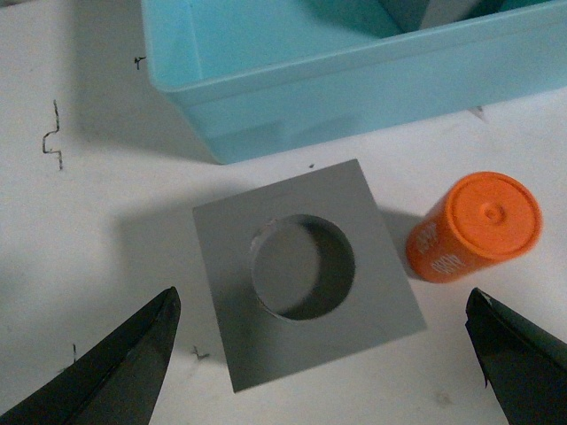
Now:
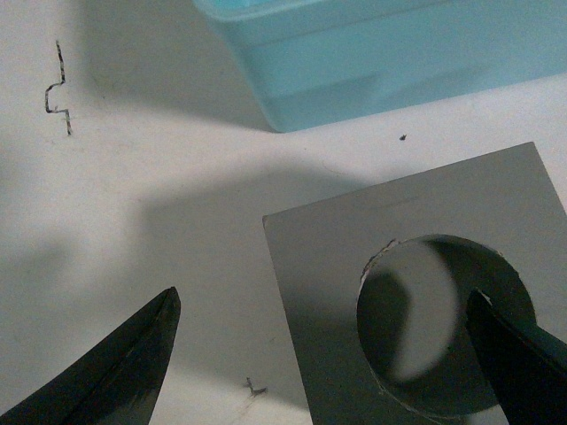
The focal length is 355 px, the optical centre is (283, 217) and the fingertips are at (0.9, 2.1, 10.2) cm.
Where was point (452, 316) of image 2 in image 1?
[316, 268]
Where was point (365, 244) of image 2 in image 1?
[254, 222]
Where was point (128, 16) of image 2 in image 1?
[109, 81]
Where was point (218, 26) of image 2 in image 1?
[165, 94]
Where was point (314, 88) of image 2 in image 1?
[239, 132]
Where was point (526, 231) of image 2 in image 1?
[351, 210]
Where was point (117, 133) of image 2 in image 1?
[98, 167]
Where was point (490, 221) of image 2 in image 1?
[329, 205]
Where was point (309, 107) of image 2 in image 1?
[240, 145]
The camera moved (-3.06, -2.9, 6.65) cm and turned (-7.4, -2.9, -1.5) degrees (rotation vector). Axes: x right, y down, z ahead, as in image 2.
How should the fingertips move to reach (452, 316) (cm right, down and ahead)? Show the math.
In image 1: (316, 268)
Lens distortion: small
With the camera's turn undone = (316, 268) rotated by (7.4, 2.9, 1.5) degrees = (333, 223)
Shift in x = 333 − 452 = -119 px
Pixels from centre = 333 − 283 = 50 px
Depth = (focal length × move right − pixels from centre × move ahead) / shift = (355 × (-3.06) − 50 × 6.65) / (-119) = (-1086.3 − 332.5) / (-119) = -1418.8 / (-119) = 11.9 cm
Right of the camera = (x − centre x) × depth / focal length = (452 − 283) × 11.9 / 355 = 5.7 cm
Down from the camera = (y − centre y) × depth / focal length = (316 − 217) × 11.9 / 355 = 3.3 cm
From the fingertips = (right, down, depth) − fingertips = (5.7, 3.3, 11.9) − (0.9, 2.1, 10.2) = (4.8, 1.2, 1.7) cm
Between the fingers? maybe
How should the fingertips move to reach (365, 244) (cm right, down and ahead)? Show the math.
In image 1: (254, 222)
Lens distortion: small
With the camera's turn undone = (254, 222) rotated by (7.4, 2.9, 1.5) degrees = (272, 175)
Shift in x = 272 − 365 = -93 px
Pixels from centre = 272 − 283 = -11 px
Depth = (focal length × move right − pixels from centre × move ahead) / shift = (355 × (-3.06) − (-11) × 6.65) / (-93) = (-1086.3 − (-73.15)) / (-93) = -1013.15 / (-93) = 10.9 cm
Right of the camera = (x − centre x) × depth / focal length = (365 − 283) × 10.9 / 355 = 2.5 cm
Down from the camera = (y − centre y) × depth / focal length = (244 − 217) × 10.9 / 355 = 0.8 cm
From the fingertips = (right, down, depth) − fingertips = (2.5, 0.8, 10.9) − (0.9, 2.1, 10.2) = (1.6, -1.3, 0.7) cm
Between the fingers? maybe
